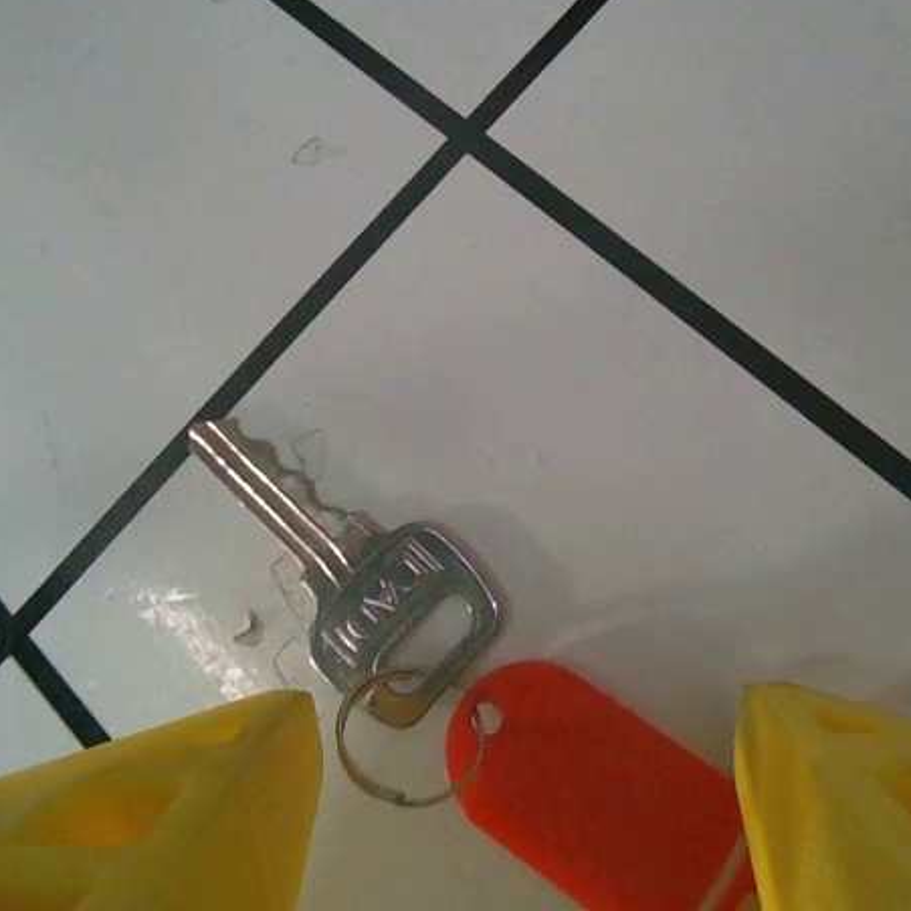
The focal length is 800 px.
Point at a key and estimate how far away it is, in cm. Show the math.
Pixel: (376, 578)
Opposite edges: (193, 426), (459, 671)
Size in the image = sqrt((459 - 193)^2 + (671 - 426)^2) = 362 px
True size: about 5.3 cm
Distance from the camera = focal length * true size / size in the image = 800 * 5.3 / 362 = 11.7 cm
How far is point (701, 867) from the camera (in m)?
0.093
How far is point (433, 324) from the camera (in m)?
0.114
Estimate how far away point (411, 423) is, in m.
0.112
